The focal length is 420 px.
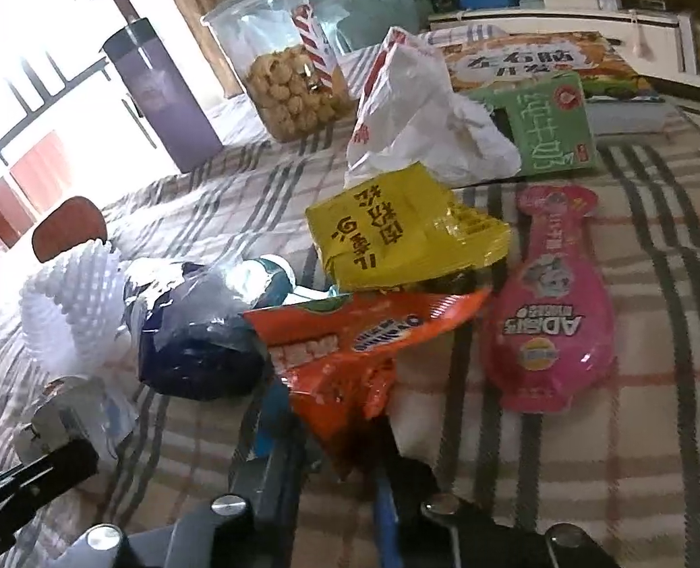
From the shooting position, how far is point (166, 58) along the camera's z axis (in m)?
0.362

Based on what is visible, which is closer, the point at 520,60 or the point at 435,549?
the point at 435,549

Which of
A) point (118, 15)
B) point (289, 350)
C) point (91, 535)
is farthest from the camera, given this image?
point (118, 15)

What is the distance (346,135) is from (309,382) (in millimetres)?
242

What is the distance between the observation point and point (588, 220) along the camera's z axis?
0.474ft

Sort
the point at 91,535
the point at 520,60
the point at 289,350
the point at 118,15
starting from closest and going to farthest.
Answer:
the point at 91,535
the point at 289,350
the point at 520,60
the point at 118,15

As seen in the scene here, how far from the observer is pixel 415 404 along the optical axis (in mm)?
125

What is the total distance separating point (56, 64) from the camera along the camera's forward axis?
195.1cm

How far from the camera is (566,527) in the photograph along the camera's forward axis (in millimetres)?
65

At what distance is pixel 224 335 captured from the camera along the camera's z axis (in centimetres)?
13.6

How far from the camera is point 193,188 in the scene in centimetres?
36.8

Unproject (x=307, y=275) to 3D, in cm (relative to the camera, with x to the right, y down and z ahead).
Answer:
(-2.0, -0.4, 19.2)

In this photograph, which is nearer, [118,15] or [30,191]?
[118,15]

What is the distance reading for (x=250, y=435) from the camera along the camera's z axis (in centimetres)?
14.1

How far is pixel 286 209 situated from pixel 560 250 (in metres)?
0.166

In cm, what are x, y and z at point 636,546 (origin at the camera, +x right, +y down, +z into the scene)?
(7.2, 6.2, 6.8)

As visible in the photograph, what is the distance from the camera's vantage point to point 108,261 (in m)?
0.193

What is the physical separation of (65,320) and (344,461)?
156 millimetres

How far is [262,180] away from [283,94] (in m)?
0.093

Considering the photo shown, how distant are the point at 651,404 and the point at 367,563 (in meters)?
0.092

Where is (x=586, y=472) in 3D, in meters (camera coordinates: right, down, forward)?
(0.064, 0.048, 0.089)

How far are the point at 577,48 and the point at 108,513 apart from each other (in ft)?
1.329

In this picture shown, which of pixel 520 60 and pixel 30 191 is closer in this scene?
pixel 520 60
